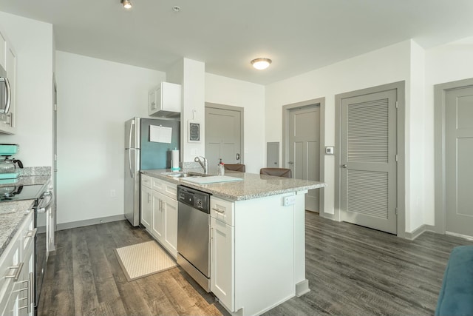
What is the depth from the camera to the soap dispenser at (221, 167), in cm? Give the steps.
Edges: (220, 158), (221, 175)
Real span parallel to the image plane ≈ 20.3 cm
Apparent span = √((221 - 220)² + (175 - 158)²) = 17 px
Focal length ≈ 240 px
Depth = focal length · real span / apparent span = 240 · 20.3 / 17 = 286.6 cm
